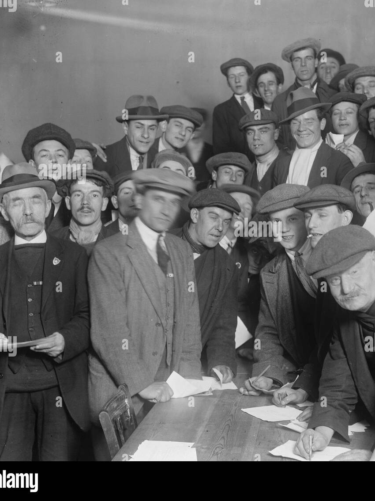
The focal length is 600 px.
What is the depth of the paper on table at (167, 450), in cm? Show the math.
Edge pixels: (130, 456), (197, 456)
Physical span: about 28.2 cm
Span in the image = 197 - 130 = 67 px
Depth = focal length * physical span / span in the image = 600 * 28.2 / 67 = 252.5 cm
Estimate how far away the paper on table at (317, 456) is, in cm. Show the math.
Edge pixels: (269, 452), (349, 449)
Physical span: about 34.2 cm
Span in the image = sqrt((349 - 269)^2 + (452 - 449)^2) = 80 px
Depth = focal length * physical span / span in the image = 600 * 34.2 / 80 = 256.5 cm
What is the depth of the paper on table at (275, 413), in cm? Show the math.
Edge pixels: (241, 410), (300, 413)
Physical span: about 29.8 cm
Span in the image = sqrt((300 - 241)^2 + (413 - 410)^2) = 59 px
Depth = focal length * physical span / span in the image = 600 * 29.8 / 59 = 303.1 cm
